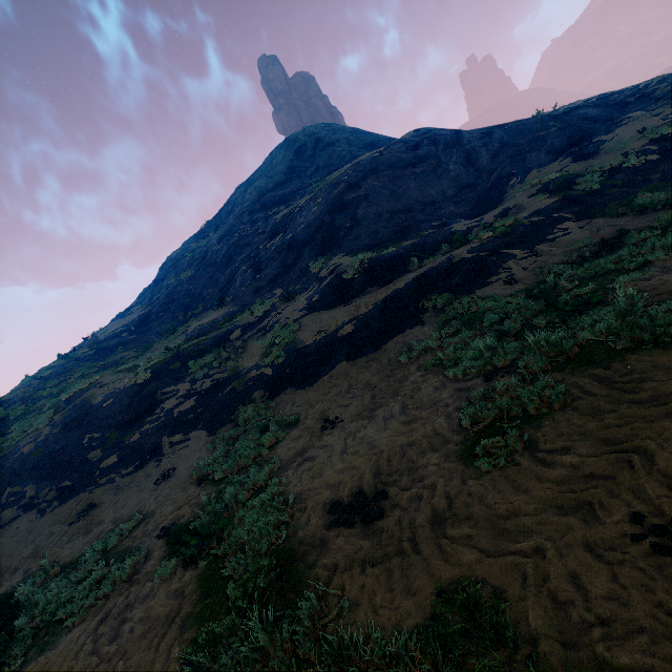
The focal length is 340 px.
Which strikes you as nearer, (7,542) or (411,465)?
(411,465)

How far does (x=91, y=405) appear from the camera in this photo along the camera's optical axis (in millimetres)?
14727

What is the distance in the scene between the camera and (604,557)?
2.37 m

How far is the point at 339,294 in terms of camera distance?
14.5 metres

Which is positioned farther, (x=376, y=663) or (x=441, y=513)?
(x=441, y=513)

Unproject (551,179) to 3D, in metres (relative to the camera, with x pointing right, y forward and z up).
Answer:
(9.83, 15.30, 7.15)

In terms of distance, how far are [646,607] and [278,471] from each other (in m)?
5.54

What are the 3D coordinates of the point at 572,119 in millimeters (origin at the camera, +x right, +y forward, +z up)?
(14270, 20250, 13068)

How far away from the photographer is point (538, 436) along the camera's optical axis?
12.5ft

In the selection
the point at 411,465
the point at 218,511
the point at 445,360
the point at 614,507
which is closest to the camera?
the point at 614,507

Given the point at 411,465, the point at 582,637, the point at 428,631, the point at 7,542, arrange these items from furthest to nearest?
the point at 7,542 → the point at 411,465 → the point at 428,631 → the point at 582,637

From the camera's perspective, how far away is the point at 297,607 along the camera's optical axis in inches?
129

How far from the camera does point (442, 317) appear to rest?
10047mm

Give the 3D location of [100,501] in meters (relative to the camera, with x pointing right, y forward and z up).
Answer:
(-7.14, 10.18, -5.01)

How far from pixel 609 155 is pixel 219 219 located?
118 feet

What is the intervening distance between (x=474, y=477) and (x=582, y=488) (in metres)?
1.05

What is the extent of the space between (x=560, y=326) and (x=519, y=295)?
2.81 meters

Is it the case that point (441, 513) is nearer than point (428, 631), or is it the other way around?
point (428, 631)

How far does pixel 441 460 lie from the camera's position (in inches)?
169

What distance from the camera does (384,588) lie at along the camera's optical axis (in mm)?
2998

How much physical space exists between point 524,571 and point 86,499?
41.8 ft

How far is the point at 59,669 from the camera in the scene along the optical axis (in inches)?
168

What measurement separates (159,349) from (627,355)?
69.4 feet
